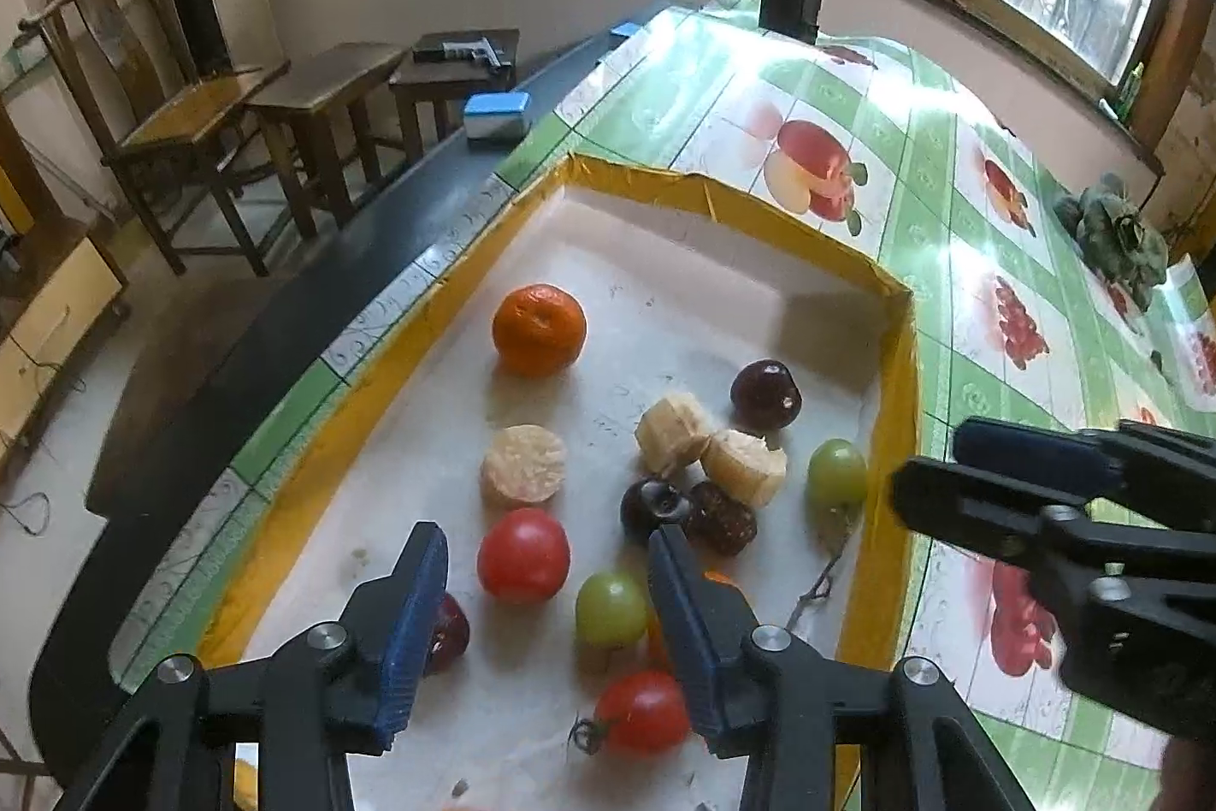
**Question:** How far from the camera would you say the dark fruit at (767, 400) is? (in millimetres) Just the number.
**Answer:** 198

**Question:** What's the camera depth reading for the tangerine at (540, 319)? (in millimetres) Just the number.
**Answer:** 195

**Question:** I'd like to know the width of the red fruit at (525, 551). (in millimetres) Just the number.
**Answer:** 30

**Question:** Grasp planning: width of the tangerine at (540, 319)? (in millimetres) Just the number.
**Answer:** 36

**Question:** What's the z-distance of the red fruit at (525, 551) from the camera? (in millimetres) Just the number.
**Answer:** 163

